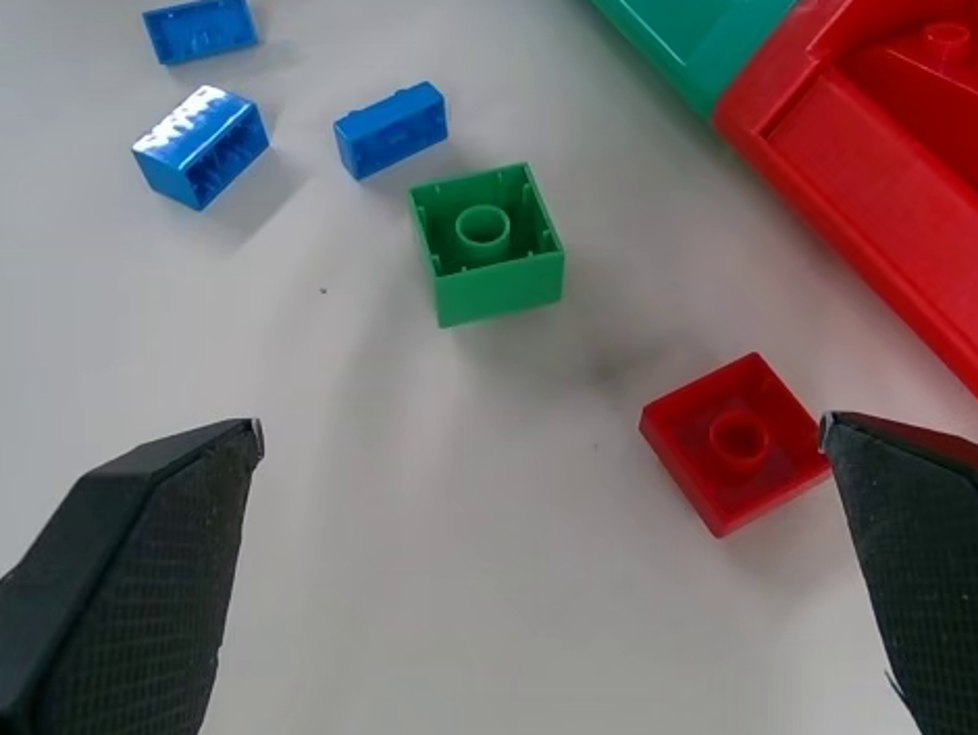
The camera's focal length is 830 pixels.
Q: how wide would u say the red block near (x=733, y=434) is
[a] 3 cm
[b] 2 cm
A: [a] 3 cm
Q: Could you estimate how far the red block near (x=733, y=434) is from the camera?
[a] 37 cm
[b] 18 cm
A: [b] 18 cm
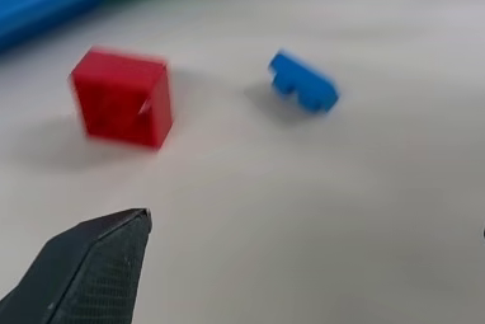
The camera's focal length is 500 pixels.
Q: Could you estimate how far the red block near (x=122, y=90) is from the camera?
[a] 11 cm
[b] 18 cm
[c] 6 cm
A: [b] 18 cm
